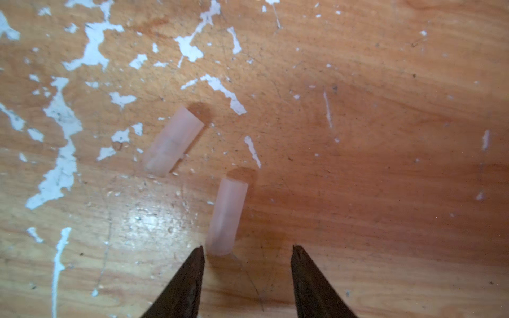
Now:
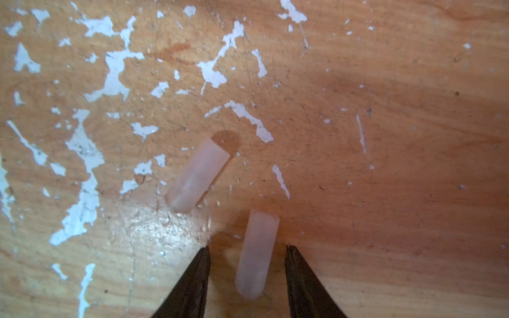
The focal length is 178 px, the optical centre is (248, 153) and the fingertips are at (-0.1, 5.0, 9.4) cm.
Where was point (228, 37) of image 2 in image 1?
[205, 14]
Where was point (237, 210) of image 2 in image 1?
[211, 178]
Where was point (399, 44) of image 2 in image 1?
[363, 28]
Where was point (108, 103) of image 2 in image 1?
[87, 73]
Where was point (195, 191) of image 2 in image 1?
[168, 155]
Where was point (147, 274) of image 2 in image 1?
[122, 238]
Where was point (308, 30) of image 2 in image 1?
[280, 11]
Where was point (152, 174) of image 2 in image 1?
[129, 142]
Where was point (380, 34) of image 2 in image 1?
[346, 18]
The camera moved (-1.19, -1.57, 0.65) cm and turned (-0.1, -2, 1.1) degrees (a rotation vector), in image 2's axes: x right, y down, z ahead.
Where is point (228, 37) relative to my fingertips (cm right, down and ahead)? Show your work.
Match in image 1: (205, 14)
Lens distortion: small, but non-square pixels can throw off triangulation
Depth by eye ≈ 9.8 cm
Right of the camera ≈ -1.1 cm
Down from the camera ≈ -6.0 cm
Offset = (right, down, depth) − fingertips = (-1.1, -6.0, 9.8) − (-0.1, 5.0, 9.4) = (-1.0, -11.0, 0.4) cm
Between the fingers? no
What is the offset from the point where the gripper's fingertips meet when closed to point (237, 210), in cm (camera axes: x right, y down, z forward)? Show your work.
Match in image 1: (211, 178)
Lens distortion: small
Without the rotation = (211, 178) rotated by (0.1, 2, -1.1) degrees = (218, 178)
Shift in y = 178 − 210 = -32 px
Pixels from centre = 178 − 153 = 25 px
Depth = (focal length × move down − pixels from centre × move ahead) / shift = (178 × (-1.57) − 25 × 0.65) / (-32) = (-279.46 − 16.25) / (-32) = -295.71 / (-32) = 9.2 cm
Right of the camera ≈ -0.6 cm
Down from the camera ≈ 2.8 cm
Offset = (right, down, depth) − fingertips = (-0.6, 2.8, 9.2) − (-0.1, 5.0, 9.4) = (-0.5, -2.2, -0.2) cm
Between the fingers? no
